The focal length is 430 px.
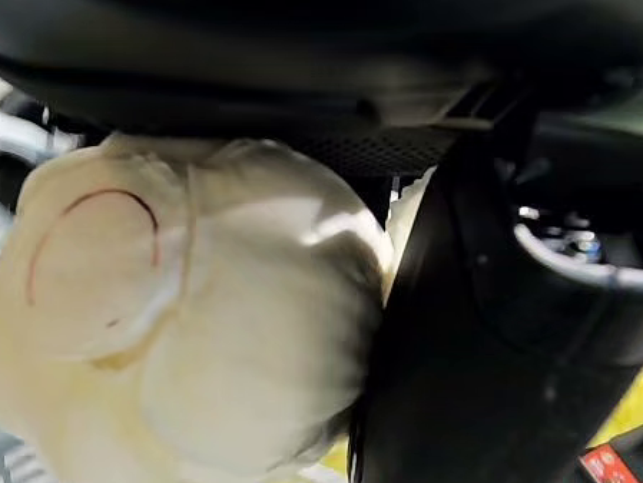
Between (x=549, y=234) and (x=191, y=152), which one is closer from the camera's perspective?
(x=549, y=234)

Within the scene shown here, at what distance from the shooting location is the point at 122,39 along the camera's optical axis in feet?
0.188

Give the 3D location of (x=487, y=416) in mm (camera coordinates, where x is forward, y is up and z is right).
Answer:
(64, -27, 26)

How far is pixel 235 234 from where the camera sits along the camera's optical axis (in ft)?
0.241

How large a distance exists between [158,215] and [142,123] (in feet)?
0.049

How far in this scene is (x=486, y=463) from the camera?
0.067 meters

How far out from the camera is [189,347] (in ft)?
0.240

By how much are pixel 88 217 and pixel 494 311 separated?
0.067 metres

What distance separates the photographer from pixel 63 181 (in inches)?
3.06

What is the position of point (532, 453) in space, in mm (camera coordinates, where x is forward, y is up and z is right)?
(66, -34, 34)

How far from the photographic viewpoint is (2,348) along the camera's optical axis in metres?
0.082

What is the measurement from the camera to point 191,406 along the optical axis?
0.072 meters

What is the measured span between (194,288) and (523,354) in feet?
0.173

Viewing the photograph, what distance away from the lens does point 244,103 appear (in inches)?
2.64

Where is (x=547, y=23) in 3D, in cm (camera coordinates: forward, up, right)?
(5.3, 2.5, 2.6)

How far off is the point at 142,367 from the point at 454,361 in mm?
53

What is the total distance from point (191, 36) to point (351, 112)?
0.077 feet

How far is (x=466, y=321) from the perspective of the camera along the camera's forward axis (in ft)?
0.201

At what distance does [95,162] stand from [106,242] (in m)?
0.014
